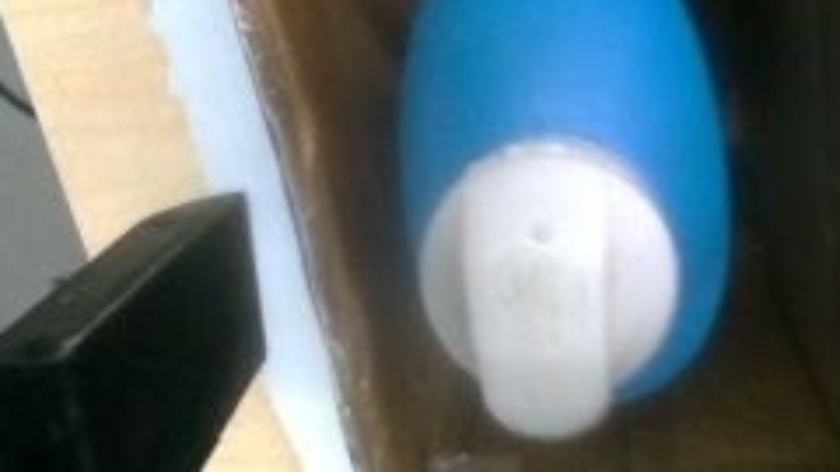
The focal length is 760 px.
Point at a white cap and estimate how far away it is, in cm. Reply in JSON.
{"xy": [547, 246], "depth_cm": 8.7}
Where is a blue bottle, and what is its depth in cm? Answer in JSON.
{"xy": [561, 152], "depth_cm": 9.4}
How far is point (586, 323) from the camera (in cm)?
8.7
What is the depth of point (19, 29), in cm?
32.9
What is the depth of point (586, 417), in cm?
9.3
